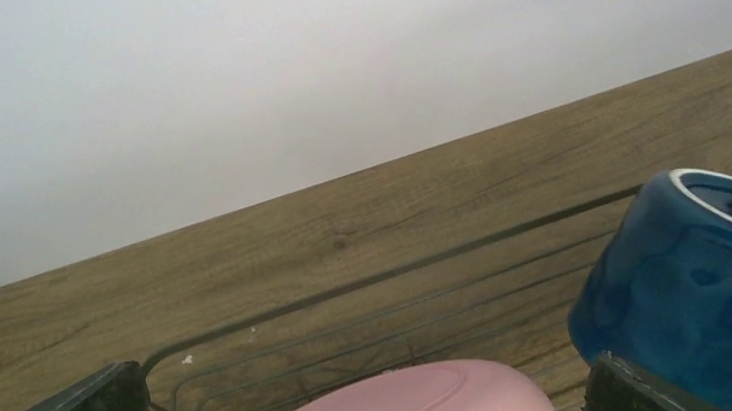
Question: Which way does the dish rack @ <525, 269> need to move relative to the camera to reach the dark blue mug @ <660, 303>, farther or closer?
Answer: closer

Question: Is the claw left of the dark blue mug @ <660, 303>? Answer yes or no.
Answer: Yes

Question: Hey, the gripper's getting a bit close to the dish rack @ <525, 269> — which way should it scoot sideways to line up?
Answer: right

